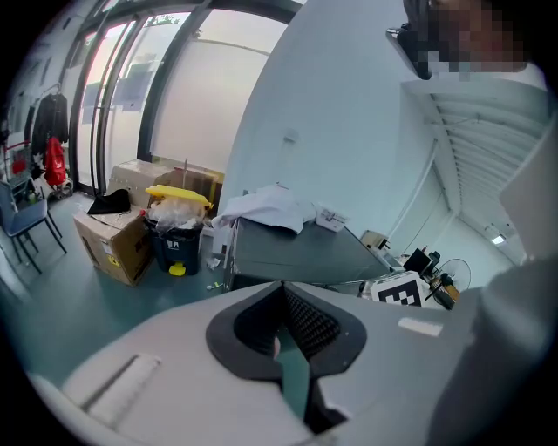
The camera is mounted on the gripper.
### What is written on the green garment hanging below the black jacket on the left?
The garment hanging there is red, not green, and no writing on it can be made out.

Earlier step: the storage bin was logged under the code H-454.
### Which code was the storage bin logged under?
H-454

### Which is the far one, the point at <266, 207> or pixel <389, 226>?
pixel <389, 226>

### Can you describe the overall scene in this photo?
A gripper with dark, ridged fingers is in front of a pale surface in a bright room with white walls and large framed windows. Beyond it are a dark-topped table with white fabric on it, cardboard boxes and a bin by the windows. A chair and hanging clothes are on the left, and a fan is on the right.

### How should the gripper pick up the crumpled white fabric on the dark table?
Pinch a raised fold gently and lift slowly so that it doesn't drag other items along.

### Which has more distance from the camera: pixel <382, 251> or the point at <296, 253>?
pixel <382, 251>

